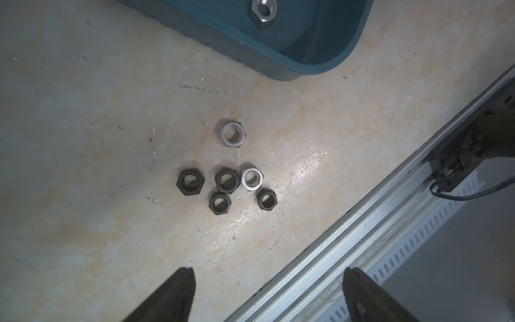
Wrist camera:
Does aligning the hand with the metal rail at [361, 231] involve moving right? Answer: Yep.
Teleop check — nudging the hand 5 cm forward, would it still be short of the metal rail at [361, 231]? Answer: Yep.
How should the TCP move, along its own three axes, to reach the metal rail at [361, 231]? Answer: 13.9 cm right, 10.0 cm down, 12.9 cm forward.
